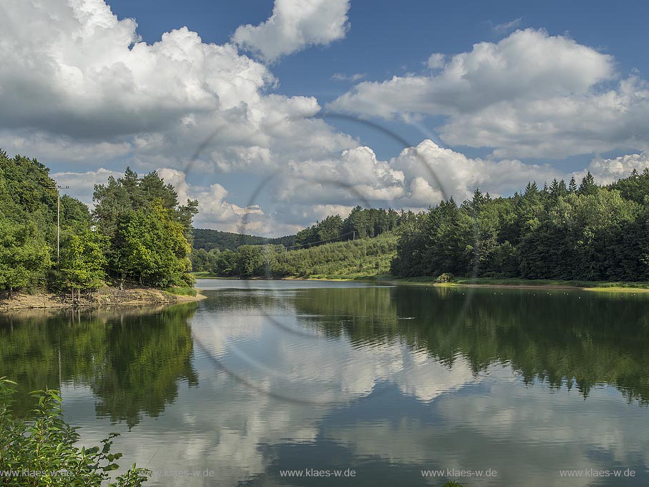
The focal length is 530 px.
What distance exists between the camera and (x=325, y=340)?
3472 centimetres

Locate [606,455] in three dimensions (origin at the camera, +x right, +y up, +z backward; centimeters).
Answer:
(780, -588, -1477)

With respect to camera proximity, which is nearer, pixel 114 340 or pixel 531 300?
pixel 114 340

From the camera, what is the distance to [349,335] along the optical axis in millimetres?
36981

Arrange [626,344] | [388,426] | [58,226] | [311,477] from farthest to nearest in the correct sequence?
[58,226] → [626,344] → [388,426] → [311,477]

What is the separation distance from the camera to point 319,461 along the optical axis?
14.3m

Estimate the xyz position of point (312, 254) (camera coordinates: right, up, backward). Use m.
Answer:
(-1.13, -1.03, -48.34)

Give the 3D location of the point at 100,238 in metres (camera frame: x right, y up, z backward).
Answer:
(-27.33, 0.61, -64.62)

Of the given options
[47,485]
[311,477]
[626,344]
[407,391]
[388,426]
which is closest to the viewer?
[47,485]

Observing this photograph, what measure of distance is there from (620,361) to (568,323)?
16.2m

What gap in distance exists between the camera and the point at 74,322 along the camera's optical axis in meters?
45.5

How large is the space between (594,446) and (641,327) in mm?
29312

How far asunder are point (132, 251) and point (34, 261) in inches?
463

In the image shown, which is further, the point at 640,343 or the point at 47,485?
the point at 640,343

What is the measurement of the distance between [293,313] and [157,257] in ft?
80.1

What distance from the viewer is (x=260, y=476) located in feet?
43.6

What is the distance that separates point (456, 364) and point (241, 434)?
14.1m

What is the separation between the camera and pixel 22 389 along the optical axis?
21025 mm

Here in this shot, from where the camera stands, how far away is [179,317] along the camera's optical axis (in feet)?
162

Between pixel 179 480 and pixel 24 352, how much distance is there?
20950 millimetres

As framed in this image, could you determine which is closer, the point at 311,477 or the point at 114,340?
the point at 311,477

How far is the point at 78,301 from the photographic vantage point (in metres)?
60.5

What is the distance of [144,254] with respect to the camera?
64411 millimetres
